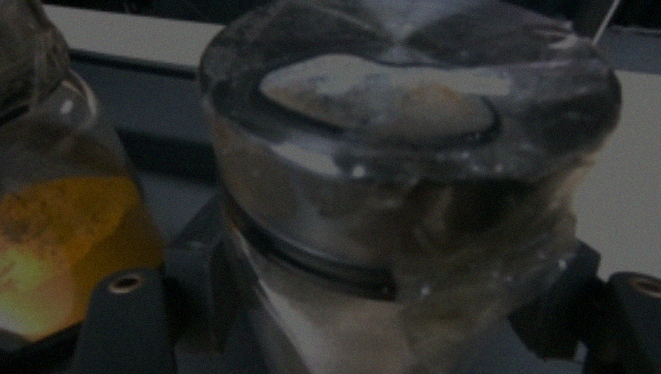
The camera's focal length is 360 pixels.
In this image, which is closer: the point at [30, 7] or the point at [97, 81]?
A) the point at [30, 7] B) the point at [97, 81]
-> A)
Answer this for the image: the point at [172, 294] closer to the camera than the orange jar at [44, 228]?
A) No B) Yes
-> B)
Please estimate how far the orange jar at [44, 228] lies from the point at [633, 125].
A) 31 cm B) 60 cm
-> A)
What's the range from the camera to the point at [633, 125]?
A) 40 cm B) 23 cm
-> B)
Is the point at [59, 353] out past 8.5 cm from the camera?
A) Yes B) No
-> B)
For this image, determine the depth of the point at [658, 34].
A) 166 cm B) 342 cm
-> A)
